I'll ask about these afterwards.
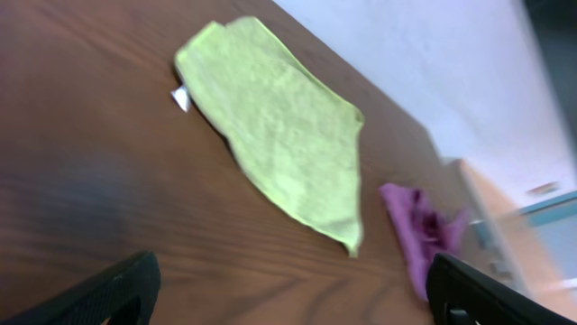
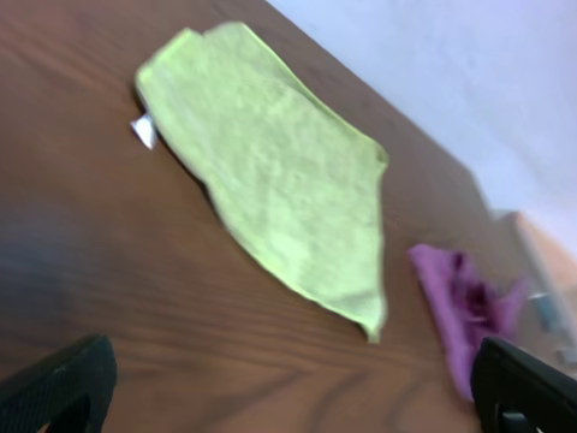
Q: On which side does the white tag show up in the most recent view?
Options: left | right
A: left
